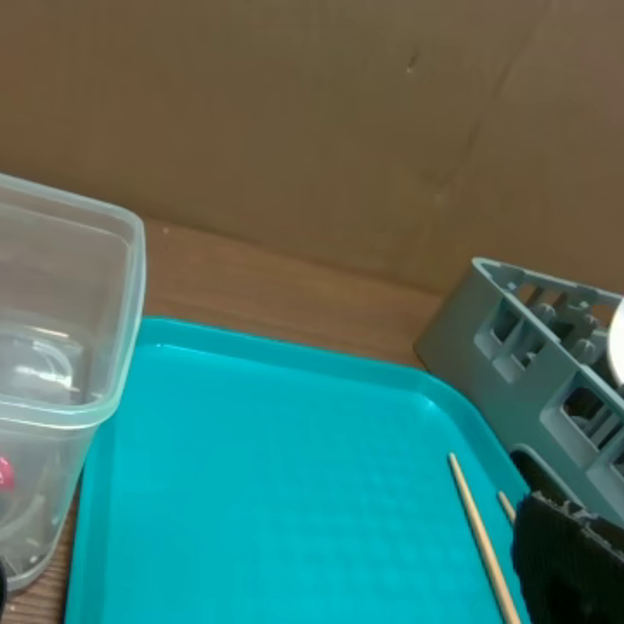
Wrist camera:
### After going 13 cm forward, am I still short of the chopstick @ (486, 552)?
Yes.

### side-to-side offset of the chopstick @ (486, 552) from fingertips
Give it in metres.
0.145 m to the right.

